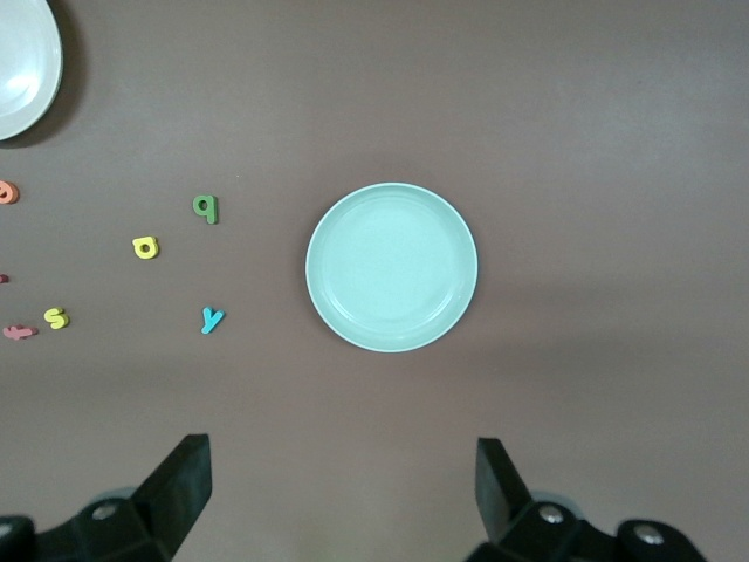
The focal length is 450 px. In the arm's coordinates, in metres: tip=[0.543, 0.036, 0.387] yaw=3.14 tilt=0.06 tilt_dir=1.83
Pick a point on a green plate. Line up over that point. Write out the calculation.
Green plate: pixel (391, 252)
Going straight down, the gripper lands at: (360, 277)
Gap right in the picture ~ 0.038 m
Gap up in the picture ~ 0.030 m
Picture right, in the arm's axes = (cos(yaw), sin(yaw)) = (cos(3.14), sin(3.14)) = (-1.000, 0.002)
Picture up, in the arm's axes = (-sin(yaw), cos(yaw)) = (-0.002, -1.000)
Move = gap right * picture right + gap up * picture up = 0.038 * (-1.000, 0.002) + 0.030 * (-0.002, -1.000) = (-0.038, -0.030) m
Goal = tip + move = (0.543, 0.036) + (-0.038, -0.030) = (0.505, 0.006) m
Distance to move = sqrt((-0.038)**2 + (-0.030)**2) = 0.048 m
Lined up to begin with (within 0.02 m)? 0.048 >= 0.02, so no
